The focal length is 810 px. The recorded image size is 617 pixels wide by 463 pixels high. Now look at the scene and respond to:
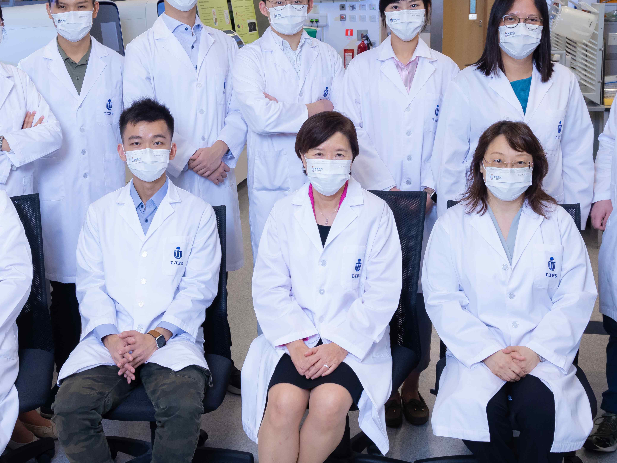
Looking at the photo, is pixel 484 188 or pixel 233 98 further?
pixel 233 98

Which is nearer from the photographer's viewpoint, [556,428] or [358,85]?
[556,428]

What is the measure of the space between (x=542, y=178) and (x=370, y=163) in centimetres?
61

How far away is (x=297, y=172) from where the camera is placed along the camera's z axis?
8.45 ft

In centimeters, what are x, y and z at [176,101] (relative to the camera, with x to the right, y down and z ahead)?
(-43, -42, 260)

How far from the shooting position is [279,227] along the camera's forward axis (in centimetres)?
211

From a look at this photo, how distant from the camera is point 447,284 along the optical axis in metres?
2.06

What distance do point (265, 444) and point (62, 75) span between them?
4.58 ft

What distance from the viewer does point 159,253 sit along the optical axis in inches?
83.4

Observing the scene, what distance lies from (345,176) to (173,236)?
1.58 ft

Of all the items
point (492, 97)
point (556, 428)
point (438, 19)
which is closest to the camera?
point (556, 428)

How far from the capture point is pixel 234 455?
2.24 metres

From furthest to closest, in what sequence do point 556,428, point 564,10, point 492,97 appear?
point 564,10, point 492,97, point 556,428

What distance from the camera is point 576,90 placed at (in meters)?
2.34

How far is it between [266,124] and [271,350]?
0.75 metres

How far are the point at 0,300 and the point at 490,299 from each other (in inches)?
47.6

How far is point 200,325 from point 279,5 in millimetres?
1049

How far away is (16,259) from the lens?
204cm

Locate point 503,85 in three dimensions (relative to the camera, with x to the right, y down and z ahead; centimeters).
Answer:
(55, -41, 231)

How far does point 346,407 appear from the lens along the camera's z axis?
1.92 metres

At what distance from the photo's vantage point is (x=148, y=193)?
2.18m

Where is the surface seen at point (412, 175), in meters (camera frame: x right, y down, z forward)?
(0.33, -0.18, 2.55)

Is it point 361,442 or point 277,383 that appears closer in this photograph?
point 277,383
